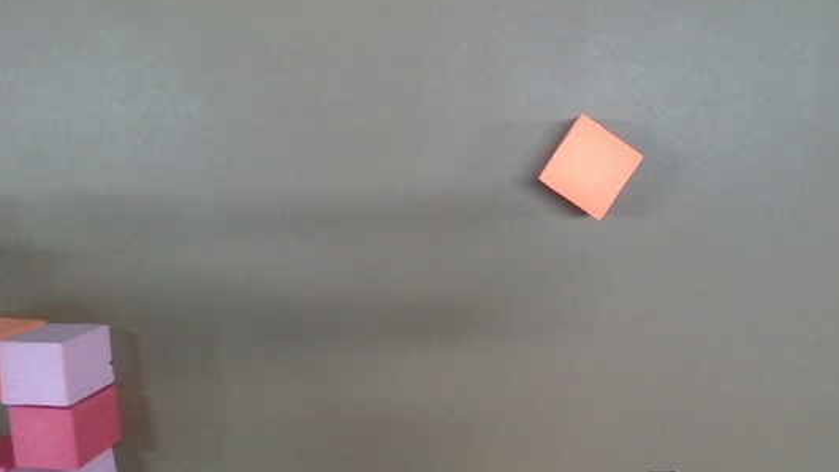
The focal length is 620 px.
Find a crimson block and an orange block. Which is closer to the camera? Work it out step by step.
Crimson block: at (53, 439), depth ~ 54.8 cm
Orange block: at (591, 167), depth ~ 48.7 cm
Compare the depths: 48.7 < 54.8
Closer: orange block
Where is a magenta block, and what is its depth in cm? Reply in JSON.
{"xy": [53, 365], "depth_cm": 53.6}
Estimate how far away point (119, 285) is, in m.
0.587
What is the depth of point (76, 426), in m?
0.551
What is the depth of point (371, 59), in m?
0.536
